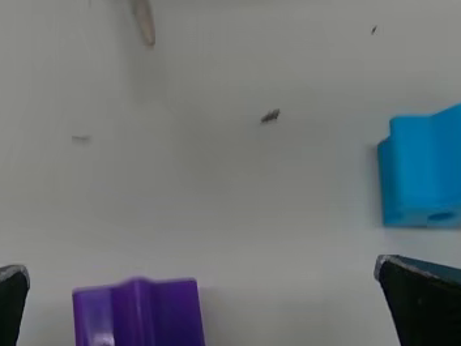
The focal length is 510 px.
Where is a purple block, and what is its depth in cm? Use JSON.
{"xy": [139, 336], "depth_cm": 11.9}
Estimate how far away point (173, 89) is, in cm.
17.8
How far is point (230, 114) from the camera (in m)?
0.177
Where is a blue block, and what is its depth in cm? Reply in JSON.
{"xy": [438, 159], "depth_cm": 15.8}
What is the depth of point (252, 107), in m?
0.178
